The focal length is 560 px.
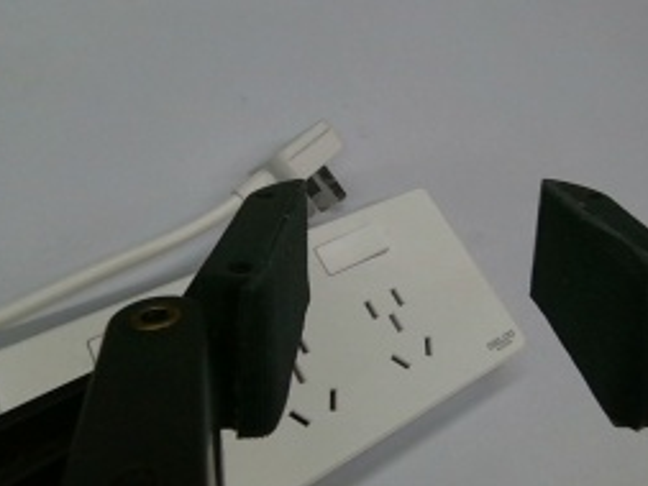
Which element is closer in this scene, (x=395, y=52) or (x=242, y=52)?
(x=242, y=52)

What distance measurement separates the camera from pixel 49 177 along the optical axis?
25.1cm

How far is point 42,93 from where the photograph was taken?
26.9cm

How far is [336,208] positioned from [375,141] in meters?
0.05

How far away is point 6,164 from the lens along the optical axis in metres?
0.25

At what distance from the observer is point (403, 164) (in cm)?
28.6

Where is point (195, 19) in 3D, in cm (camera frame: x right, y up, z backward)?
(-6.9, 12.3, -30.8)

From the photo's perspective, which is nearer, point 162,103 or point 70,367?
point 70,367

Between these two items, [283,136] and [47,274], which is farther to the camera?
[283,136]

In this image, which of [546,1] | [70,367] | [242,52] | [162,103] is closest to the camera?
[70,367]

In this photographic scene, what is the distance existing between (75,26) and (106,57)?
2.5 centimetres

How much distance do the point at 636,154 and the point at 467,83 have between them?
0.378ft

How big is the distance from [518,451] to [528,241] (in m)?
0.10

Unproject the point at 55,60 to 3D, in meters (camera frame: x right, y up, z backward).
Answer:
(-0.129, 0.089, -0.279)

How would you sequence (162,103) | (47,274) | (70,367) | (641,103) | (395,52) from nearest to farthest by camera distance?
(70,367) → (47,274) → (162,103) → (395,52) → (641,103)

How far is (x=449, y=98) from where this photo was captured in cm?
31.5

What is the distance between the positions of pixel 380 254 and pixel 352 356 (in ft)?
0.15

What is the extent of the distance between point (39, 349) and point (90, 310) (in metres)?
0.04

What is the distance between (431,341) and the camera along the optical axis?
217mm

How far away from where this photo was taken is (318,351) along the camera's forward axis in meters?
0.21

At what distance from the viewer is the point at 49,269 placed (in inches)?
9.17

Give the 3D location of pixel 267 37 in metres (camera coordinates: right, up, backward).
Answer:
(-0.031, 0.116, -0.312)

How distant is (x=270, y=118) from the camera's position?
0.29 m
